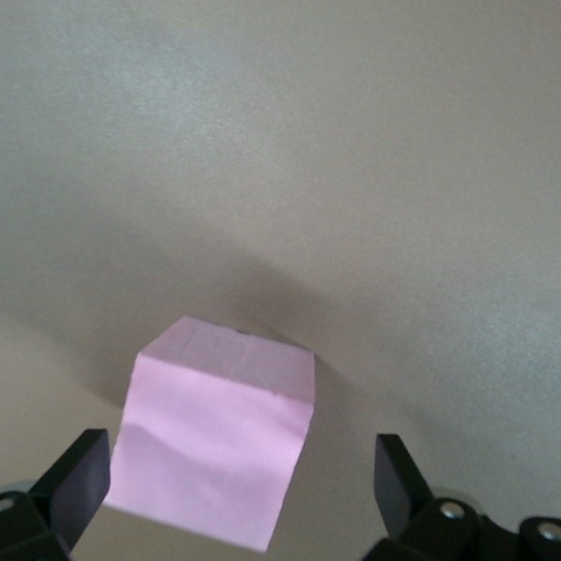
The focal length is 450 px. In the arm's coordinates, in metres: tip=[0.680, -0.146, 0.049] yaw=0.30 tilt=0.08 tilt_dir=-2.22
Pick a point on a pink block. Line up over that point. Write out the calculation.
Pink block: at (219, 406)
Spot straight below the gripper: (242, 456)
Offset right in the picture ≈ -0.007 m
Offset up in the picture ≈ 0.023 m
Picture right, in the arm's axes = (cos(yaw), sin(yaw)) = (cos(0.30), sin(0.30)) = (0.955, 0.296)
Picture up, in the arm's axes = (-sin(yaw), cos(yaw)) = (-0.296, 0.955)
Move = offset right * picture right + offset up * picture up = -0.007 * (0.955, 0.296) + 0.023 * (-0.296, 0.955) = (-0.013, 0.020) m
Target = tip + move = (0.680, -0.146) + (-0.013, 0.020) = (0.667, -0.126) m
Distance to move = sqrt((-0.013)^2 + 0.020^2) = 0.024 m
Lined up before moving (within 0.02 m)? 0.024 >= 0.02, so no
